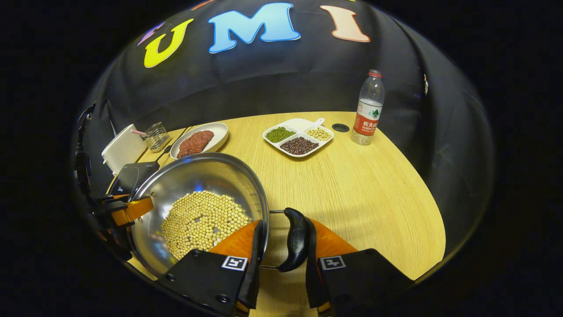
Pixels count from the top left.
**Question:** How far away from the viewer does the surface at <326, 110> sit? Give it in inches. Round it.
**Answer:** It's roughly 21 inches from the lens.

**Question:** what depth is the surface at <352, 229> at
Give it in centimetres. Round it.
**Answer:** That's 18 centimetres.

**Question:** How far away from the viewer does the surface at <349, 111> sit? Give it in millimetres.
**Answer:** 528 millimetres or so.

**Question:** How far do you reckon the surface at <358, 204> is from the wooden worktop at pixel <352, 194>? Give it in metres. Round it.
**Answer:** roughly 0.03 metres

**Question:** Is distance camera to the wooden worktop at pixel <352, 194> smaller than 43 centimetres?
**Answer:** yes

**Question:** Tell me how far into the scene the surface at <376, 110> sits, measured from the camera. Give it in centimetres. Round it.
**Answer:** Estimated at 26 centimetres.

